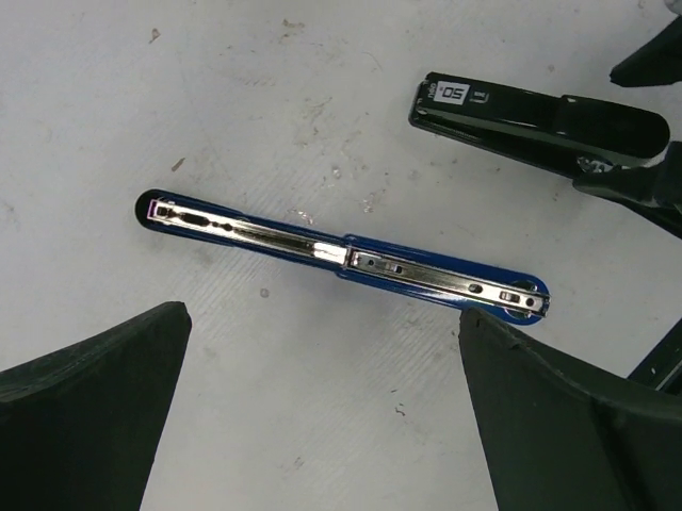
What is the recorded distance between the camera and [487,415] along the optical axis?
121mm

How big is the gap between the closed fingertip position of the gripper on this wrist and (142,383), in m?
0.058

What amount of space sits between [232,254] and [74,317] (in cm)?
12.4

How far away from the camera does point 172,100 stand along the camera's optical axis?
32.6cm

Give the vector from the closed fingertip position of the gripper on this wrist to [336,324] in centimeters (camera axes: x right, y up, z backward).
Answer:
(0.2, -3.1, -18.3)

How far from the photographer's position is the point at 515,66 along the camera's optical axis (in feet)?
1.078

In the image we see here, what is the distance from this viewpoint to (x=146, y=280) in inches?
12.97

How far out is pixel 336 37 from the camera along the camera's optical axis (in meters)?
0.327

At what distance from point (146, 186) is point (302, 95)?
12.9 cm

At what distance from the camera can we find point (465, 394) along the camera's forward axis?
13.17 inches

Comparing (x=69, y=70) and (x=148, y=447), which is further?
(x=69, y=70)

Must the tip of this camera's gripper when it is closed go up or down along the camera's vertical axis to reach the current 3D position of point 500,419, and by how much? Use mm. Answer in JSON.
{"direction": "down", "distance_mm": 21}

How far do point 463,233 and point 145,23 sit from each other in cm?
27.0

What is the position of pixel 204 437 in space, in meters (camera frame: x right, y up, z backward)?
(-0.100, -0.133, -0.333)

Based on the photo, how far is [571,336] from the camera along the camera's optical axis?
33.4 cm

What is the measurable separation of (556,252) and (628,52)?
15.2 cm

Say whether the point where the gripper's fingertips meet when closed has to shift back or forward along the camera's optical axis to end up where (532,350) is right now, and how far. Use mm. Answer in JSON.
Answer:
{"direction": "back", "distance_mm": 48}

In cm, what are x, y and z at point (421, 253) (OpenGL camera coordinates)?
(5.7, 0.1, -32.6)

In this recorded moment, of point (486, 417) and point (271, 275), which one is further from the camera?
point (271, 275)

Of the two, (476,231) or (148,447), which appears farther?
(476,231)

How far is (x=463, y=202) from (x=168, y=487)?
298mm

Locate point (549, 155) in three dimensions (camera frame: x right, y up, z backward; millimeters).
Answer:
(138, 66, -305)

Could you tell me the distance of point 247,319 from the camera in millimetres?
331

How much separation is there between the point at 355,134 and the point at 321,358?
162mm

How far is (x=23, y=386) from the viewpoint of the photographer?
78mm
